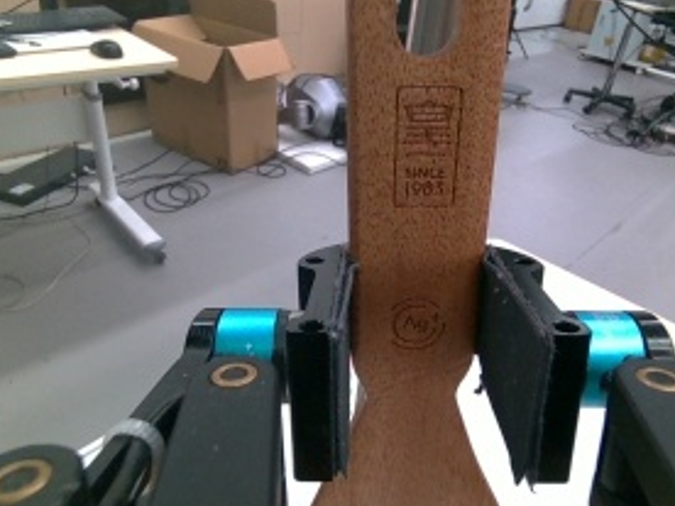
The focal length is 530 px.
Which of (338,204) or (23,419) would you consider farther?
(338,204)

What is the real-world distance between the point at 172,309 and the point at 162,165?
976mm

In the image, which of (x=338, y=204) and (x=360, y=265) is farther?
(x=338, y=204)

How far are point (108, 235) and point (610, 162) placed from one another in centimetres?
255.7

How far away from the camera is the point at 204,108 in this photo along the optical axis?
2.224 m

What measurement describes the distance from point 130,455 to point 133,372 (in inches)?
54.80

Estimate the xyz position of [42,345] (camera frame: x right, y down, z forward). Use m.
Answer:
(-0.756, 0.240, 1.394)

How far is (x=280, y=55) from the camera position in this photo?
7.200 feet

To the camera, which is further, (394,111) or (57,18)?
(57,18)

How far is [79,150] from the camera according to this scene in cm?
226.2

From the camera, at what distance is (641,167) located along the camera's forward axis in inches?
112.33

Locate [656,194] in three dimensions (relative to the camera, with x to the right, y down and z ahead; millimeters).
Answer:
(1604, -295, 2580)

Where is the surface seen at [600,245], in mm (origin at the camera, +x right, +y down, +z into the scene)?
(1074, -30, 2109)

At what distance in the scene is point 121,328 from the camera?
4.812 feet

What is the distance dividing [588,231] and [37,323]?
203.6 centimetres

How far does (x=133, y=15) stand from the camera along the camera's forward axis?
2.298 m

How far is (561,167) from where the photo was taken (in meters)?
2.756

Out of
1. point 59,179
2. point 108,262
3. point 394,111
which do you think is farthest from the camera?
point 59,179

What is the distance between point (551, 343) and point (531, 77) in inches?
186.35

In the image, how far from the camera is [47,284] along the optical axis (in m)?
1.599

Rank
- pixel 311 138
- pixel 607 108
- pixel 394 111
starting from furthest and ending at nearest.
1. pixel 607 108
2. pixel 311 138
3. pixel 394 111

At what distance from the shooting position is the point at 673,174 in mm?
2804

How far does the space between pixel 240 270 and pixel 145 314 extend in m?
0.336
